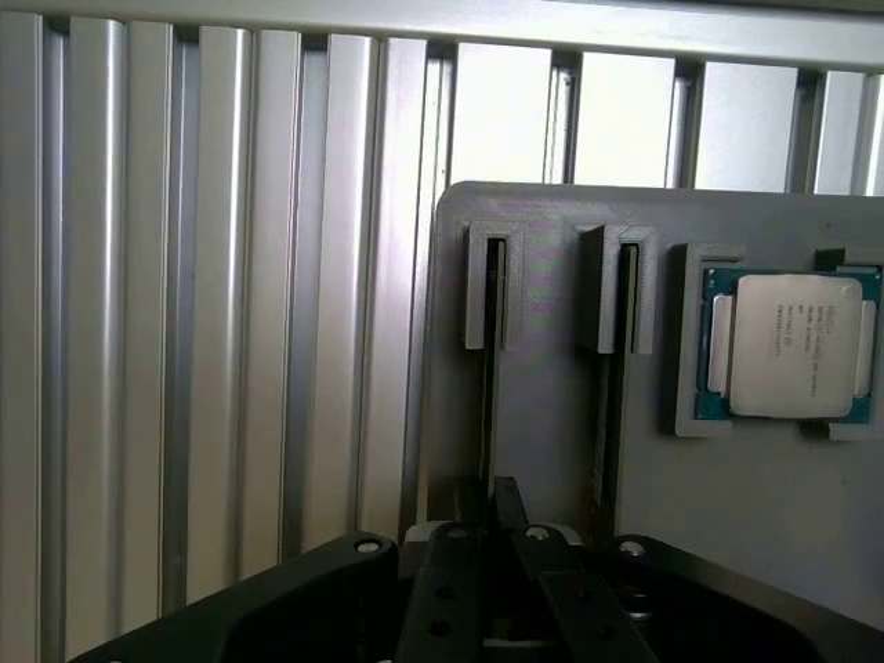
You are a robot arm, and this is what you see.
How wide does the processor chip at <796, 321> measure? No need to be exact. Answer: roughly 4 centimetres
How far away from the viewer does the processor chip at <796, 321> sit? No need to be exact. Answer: roughly 15 centimetres
